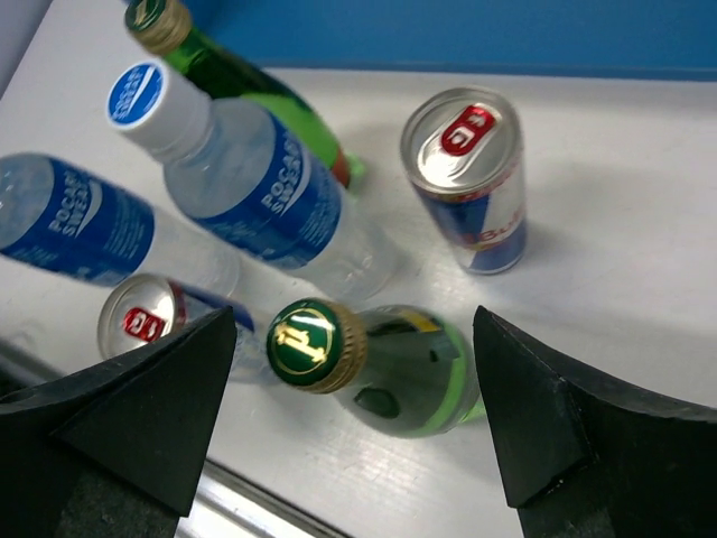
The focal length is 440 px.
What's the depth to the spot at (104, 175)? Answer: 47.0 cm.
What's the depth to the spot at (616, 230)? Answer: 27.8 cm.
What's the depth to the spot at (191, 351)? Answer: 11.4 cm.
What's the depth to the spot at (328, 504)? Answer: 29.3 cm.
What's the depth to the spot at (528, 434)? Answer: 9.7 cm.
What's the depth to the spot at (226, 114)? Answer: 17.9 cm.
